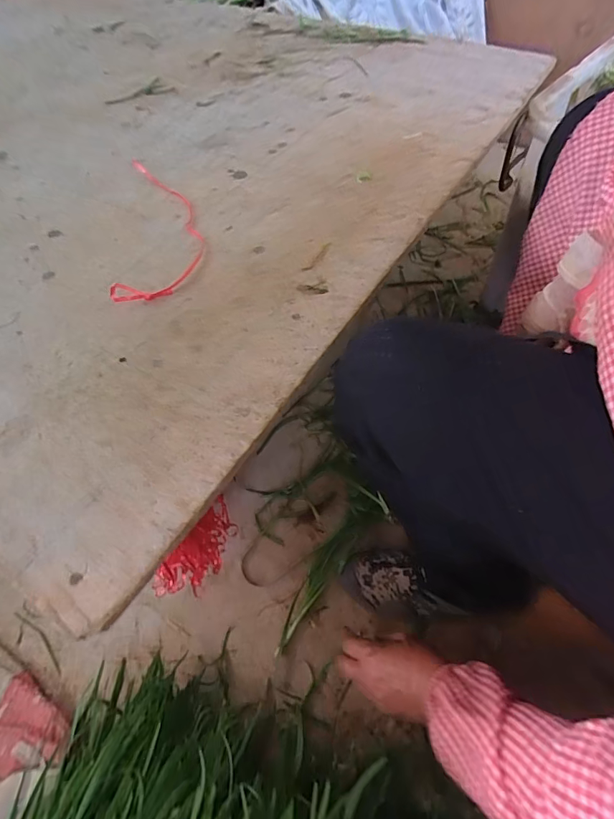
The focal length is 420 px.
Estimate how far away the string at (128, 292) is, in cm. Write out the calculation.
Opposite edges: (142, 163), (115, 303)
Physical size ~ 14.6 cm
Size in pixels = sqrt((142 - 115)**2 + (303 - 163)**2) = 143 px
Depth = focal length * physical size / size in pixels = 420 * 14.6 / 143 = 42.9 cm
